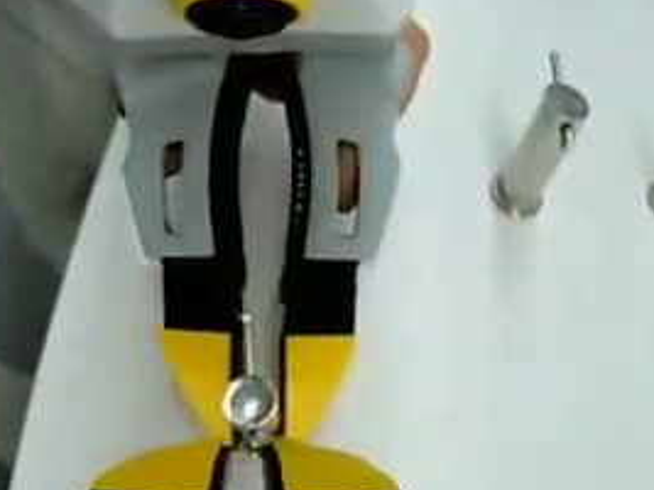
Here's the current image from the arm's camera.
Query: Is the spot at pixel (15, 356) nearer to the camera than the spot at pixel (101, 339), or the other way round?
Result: the spot at pixel (101, 339)
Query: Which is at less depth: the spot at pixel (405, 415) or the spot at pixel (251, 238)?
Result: the spot at pixel (405, 415)
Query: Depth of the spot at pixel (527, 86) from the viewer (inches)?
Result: about 10.5 inches
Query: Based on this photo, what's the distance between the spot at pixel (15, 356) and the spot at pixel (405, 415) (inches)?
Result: about 7.3 inches
